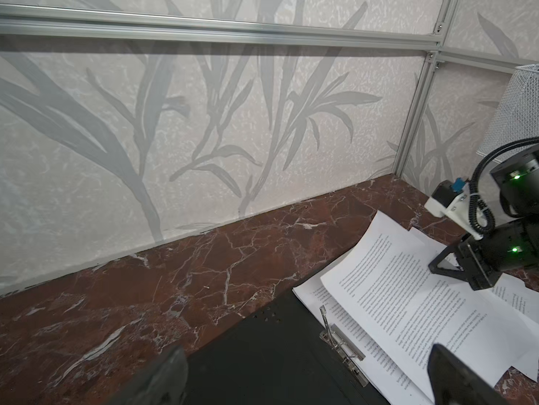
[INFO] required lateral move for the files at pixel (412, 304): right
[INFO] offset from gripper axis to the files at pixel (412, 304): right: 19.3 centimetres / down: 23.7 centimetres
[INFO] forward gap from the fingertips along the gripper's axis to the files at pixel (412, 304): 26.5 centimetres
